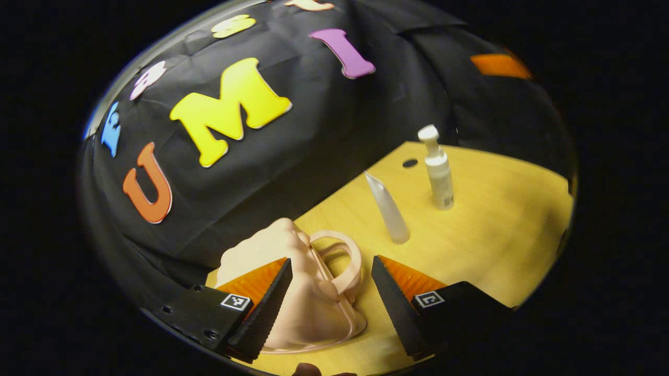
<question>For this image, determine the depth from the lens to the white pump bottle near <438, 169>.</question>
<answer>Approx. 231 mm</answer>
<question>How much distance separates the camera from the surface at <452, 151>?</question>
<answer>Approx. 396 mm</answer>
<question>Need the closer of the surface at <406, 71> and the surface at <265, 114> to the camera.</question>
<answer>The surface at <265, 114></answer>
